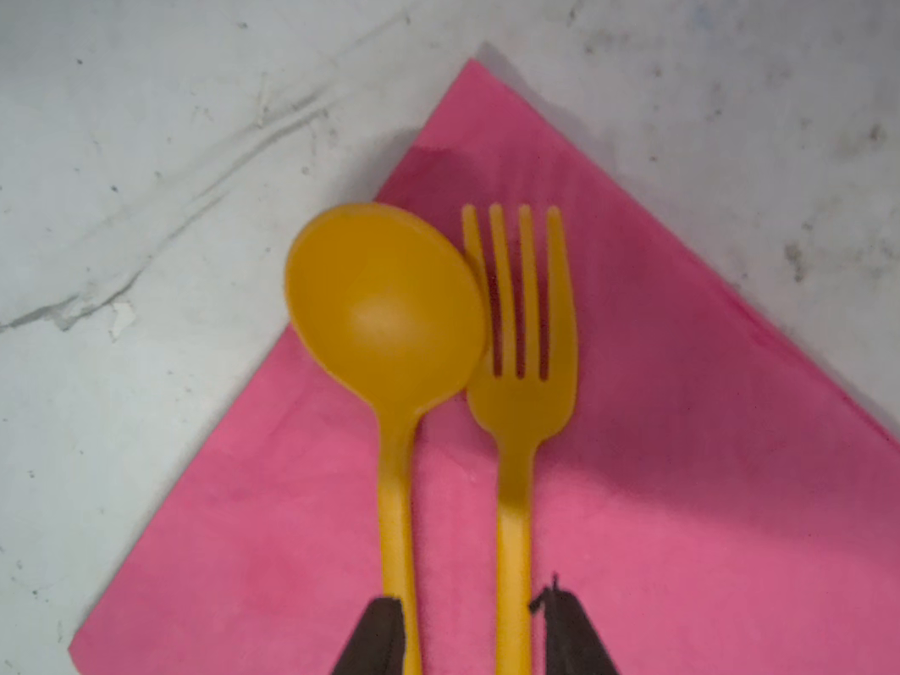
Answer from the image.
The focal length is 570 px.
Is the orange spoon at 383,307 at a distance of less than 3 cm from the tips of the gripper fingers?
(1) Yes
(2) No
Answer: 2
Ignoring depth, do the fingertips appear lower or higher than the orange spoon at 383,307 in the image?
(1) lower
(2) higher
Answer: 1
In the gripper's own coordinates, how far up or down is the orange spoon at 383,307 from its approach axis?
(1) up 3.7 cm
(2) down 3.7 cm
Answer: 1
